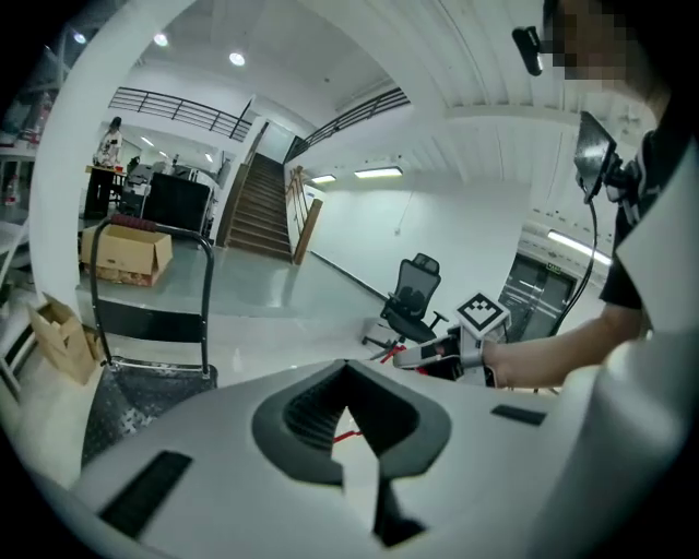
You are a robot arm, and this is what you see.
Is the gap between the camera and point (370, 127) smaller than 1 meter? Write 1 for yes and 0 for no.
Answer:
0
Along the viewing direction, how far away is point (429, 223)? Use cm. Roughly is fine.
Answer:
257 centimeters
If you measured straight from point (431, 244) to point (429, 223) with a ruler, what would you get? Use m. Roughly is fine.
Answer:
0.38 meters
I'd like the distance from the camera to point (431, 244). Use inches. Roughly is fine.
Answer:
99 inches
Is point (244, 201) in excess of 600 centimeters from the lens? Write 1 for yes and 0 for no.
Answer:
0
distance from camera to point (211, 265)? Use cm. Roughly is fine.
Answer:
53 centimeters
